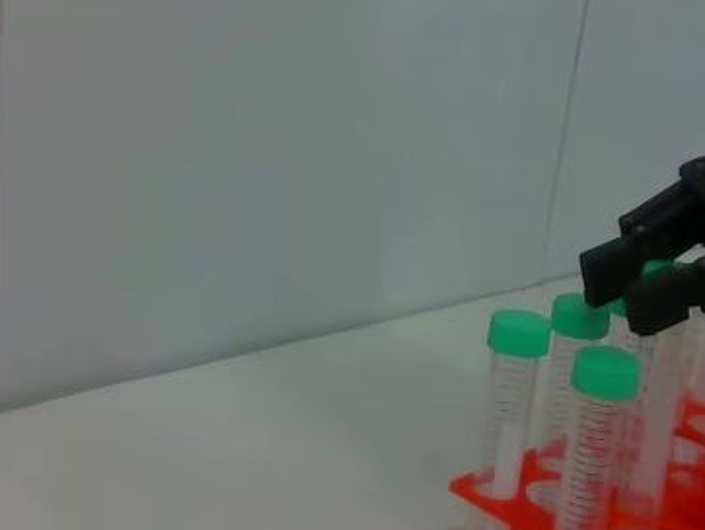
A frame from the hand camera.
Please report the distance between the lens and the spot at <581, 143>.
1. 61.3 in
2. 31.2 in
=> 2
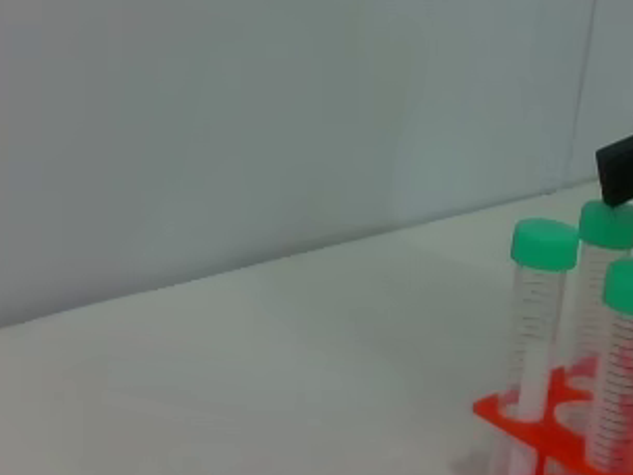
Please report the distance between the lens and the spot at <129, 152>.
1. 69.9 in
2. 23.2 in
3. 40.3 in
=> 2
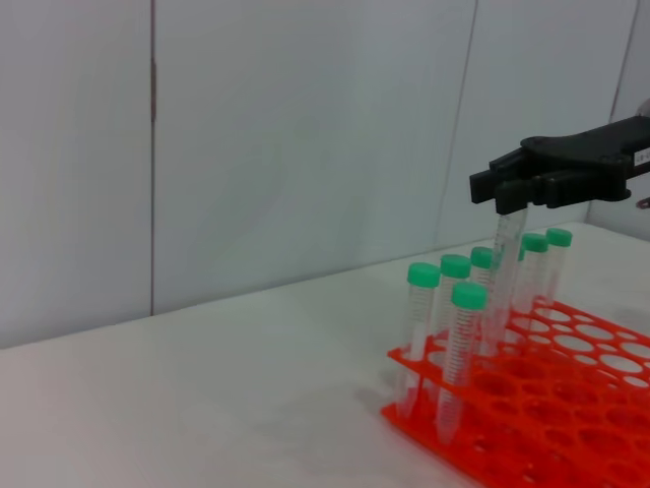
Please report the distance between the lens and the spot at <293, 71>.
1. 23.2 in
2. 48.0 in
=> 1
